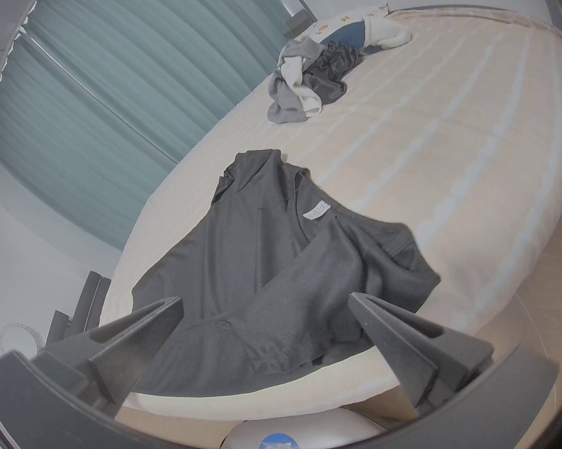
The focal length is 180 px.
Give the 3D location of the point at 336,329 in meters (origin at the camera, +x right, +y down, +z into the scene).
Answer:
(0.047, 0.086, 0.138)

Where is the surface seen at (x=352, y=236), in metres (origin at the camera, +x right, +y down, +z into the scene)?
(0.068, 0.012, 0.167)

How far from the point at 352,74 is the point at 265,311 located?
54.3cm

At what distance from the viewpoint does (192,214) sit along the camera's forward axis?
474 millimetres

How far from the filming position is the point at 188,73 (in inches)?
42.82

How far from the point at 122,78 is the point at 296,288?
1999mm

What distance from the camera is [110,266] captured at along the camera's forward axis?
76.39 inches

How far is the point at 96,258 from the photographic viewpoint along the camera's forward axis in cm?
179.7

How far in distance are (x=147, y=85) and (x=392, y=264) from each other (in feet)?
6.31

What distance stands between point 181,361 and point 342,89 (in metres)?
0.60

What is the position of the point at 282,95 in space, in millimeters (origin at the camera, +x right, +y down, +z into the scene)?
(9, -313, 382)

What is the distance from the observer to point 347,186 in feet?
0.72

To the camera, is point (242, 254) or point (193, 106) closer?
point (242, 254)

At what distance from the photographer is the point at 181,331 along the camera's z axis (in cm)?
24.6

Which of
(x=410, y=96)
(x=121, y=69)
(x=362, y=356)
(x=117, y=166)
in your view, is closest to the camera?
(x=362, y=356)

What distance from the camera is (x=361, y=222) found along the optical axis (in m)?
0.18

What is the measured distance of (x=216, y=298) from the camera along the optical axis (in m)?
0.25

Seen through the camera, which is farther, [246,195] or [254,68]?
[254,68]

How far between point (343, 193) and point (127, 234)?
2.76 metres

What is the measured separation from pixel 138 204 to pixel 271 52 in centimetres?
210.7

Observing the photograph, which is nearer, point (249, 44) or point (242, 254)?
point (242, 254)

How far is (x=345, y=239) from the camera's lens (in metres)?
0.16

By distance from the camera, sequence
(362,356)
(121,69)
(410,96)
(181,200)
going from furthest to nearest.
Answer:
1. (121,69)
2. (181,200)
3. (410,96)
4. (362,356)
